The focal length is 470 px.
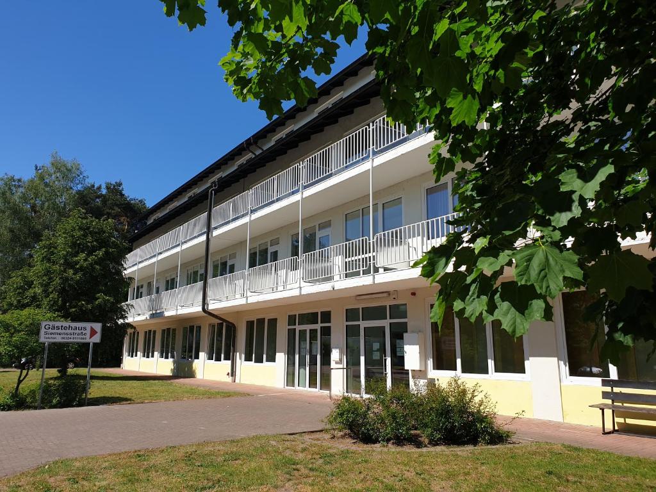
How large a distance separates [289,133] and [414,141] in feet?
25.6

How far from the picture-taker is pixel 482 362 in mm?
11578

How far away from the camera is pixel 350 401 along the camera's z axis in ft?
27.7

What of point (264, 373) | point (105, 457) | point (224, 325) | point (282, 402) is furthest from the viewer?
point (224, 325)

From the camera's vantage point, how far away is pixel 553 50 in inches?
123

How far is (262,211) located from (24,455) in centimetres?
1246

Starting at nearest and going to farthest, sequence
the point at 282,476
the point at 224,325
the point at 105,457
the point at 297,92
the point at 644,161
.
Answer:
the point at 644,161, the point at 297,92, the point at 282,476, the point at 105,457, the point at 224,325

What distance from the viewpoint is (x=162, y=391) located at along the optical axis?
17.6 meters

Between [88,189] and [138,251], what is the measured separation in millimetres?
15318

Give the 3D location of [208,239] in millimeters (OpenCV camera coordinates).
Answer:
(-5808, -327, 23016)

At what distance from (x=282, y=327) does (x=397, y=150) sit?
9333mm

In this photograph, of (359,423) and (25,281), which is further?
(25,281)

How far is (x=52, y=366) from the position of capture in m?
32.4

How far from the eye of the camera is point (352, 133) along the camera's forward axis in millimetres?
15094

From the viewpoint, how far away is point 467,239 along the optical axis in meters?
2.54

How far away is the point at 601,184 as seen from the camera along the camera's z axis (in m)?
1.95

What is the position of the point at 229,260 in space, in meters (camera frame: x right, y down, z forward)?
(-5.12, 0.75, 24.52)

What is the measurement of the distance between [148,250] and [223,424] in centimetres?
2274

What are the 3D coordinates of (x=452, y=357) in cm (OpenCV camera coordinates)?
(323, 290, 1228)

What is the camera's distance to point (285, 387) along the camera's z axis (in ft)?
61.0

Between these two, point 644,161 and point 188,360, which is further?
point 188,360

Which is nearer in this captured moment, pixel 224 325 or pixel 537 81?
pixel 537 81

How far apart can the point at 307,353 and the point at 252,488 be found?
12.2 metres
